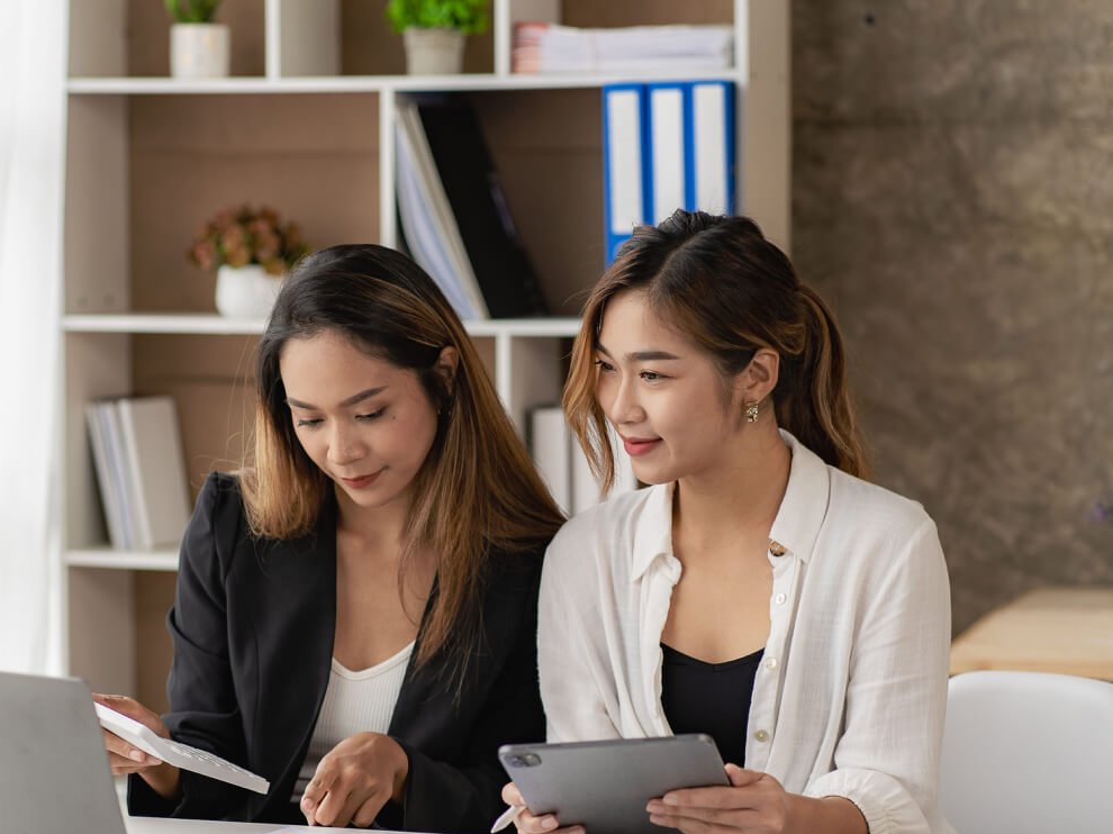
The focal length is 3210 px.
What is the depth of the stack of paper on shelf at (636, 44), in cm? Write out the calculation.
Edges: (512, 47), (733, 47)
True size ≈ 36.6 cm
Apparent size = 733 − 512 = 221 px
Depth = focal length × true size / apparent size = 3210 × 36.6 / 221 = 531.6 cm
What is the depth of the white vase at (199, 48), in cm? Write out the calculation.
Edges: (170, 51), (230, 51)
True size ≈ 10.5 cm
Apparent size = 230 − 170 = 60 px
Depth = focal length × true size / apparent size = 3210 × 10.5 / 60 = 561.8 cm
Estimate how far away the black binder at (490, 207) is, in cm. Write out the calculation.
Edges: (439, 95), (523, 317)
True size ≈ 40.9 cm
Apparent size = √((523 − 439)² + (317 − 95)²) = 237 px
Depth = focal length × true size / apparent size = 3210 × 40.9 / 237 = 554.0 cm
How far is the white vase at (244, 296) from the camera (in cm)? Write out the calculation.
Edges: (215, 287), (281, 287)
True size ≈ 11.5 cm
Apparent size = 281 − 215 = 66 px
Depth = focal length × true size / apparent size = 3210 × 11.5 / 66 = 559.3 cm
